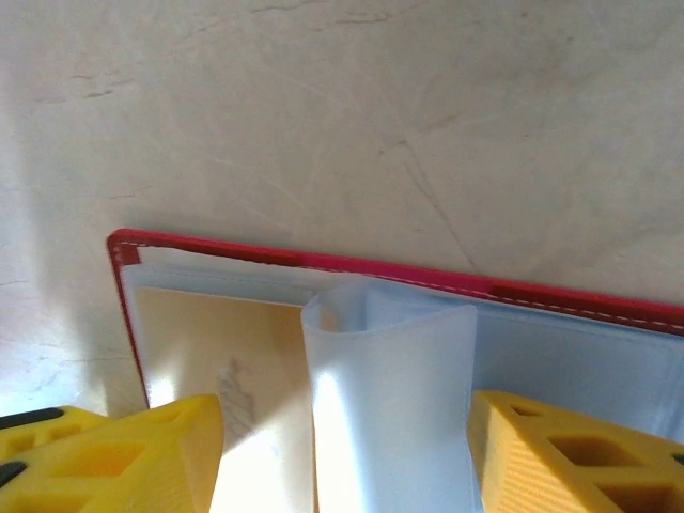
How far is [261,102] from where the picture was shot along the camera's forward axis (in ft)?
0.311

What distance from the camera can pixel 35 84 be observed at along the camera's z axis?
0.114 metres

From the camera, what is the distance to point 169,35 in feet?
0.316

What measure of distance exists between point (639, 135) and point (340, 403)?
7.6cm

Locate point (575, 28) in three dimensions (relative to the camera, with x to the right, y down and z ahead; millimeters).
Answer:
(41, -40, 72)

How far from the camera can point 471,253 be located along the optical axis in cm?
9.2

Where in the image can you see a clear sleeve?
(390,405)

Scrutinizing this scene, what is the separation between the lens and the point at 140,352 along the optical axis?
0.387ft

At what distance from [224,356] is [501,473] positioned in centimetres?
7.0

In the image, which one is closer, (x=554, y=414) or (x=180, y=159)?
(x=554, y=414)

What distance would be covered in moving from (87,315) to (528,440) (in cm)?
13.9

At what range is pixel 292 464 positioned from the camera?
0.120 meters

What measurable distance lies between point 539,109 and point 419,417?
0.216 ft

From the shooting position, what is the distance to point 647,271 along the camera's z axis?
0.081 metres

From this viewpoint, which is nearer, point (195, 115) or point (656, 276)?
point (656, 276)

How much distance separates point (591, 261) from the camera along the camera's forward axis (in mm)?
84

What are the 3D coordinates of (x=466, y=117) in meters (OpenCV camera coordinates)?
(0.025, -0.028, 0.082)

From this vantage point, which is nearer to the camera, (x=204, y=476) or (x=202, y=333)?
(x=204, y=476)
